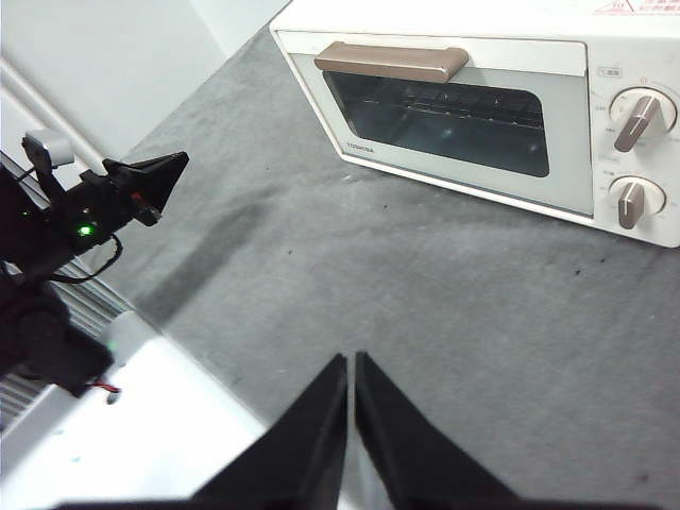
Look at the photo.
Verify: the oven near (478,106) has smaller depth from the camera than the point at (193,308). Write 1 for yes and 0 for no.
1
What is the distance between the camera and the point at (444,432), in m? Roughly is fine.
Roughly 0.37 m.
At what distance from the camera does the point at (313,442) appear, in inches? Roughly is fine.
Around 3 in.
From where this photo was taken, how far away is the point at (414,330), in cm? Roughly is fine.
Depth: 44 cm.
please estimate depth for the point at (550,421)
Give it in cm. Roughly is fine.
The camera is 35 cm from the point at (550,421).
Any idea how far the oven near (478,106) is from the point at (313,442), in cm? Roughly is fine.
Roughly 36 cm in a straight line.
